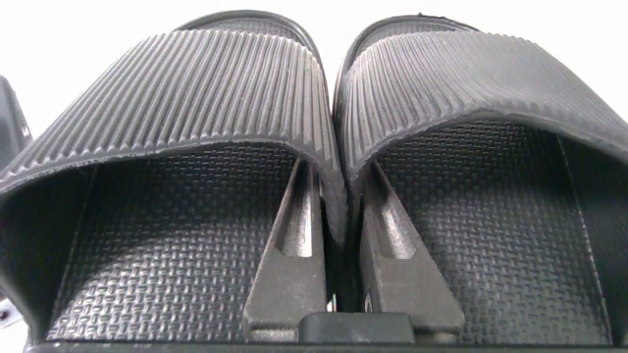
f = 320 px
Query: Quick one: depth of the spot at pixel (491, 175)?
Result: 12.8 cm
